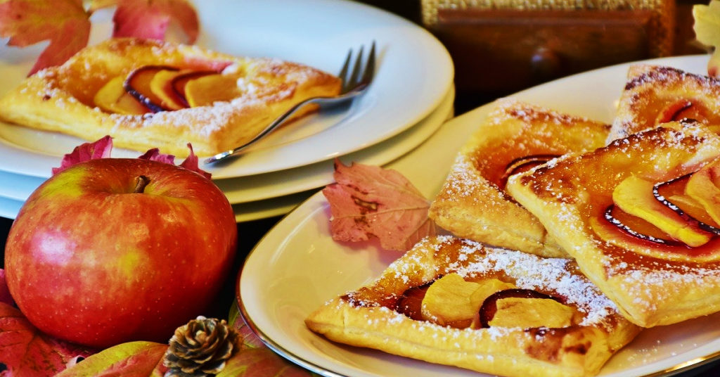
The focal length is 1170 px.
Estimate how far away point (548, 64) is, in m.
0.540
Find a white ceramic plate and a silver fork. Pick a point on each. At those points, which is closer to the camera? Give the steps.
White ceramic plate: pixel (324, 169), depth ≈ 44.7 cm
Silver fork: pixel (347, 93), depth ≈ 52.1 cm
Compare the depths: 44.7 < 52.1
Closer: white ceramic plate
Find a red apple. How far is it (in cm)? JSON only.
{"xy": [119, 252], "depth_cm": 36.4}
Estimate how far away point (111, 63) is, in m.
0.550
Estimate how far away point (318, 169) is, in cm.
44.7
